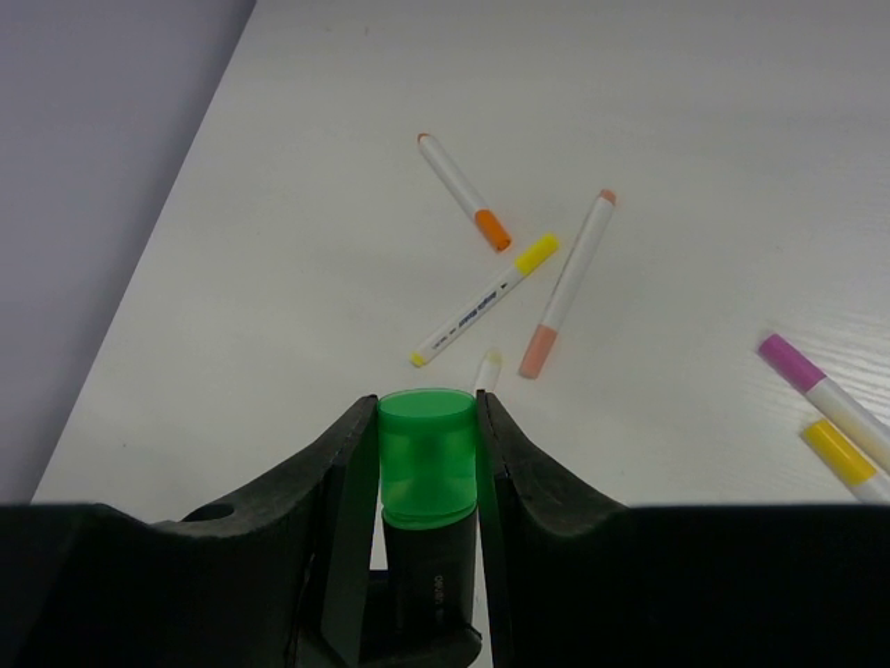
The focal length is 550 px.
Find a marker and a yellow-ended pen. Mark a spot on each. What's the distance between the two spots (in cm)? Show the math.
Marker: pixel (586, 244), depth: about 33.3 cm
Yellow-ended pen: pixel (530, 260), depth: about 34.5 cm
Gap in the image plane: about 3.3 cm
Depth gap = 34.5 - 33.3 = 1.2 cm
Distance = sqrt(gap in the image plane^2 + depth gap^2) = sqrt(3.3^2 + 1.2^2) = 3.5 cm
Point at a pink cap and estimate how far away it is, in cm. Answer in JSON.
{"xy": [776, 351], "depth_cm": 27.0}
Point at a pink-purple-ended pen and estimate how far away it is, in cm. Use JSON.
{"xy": [826, 395], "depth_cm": 25.5}
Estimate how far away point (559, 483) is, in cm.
8.7
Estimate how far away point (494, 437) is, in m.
0.11
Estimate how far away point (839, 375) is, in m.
0.26
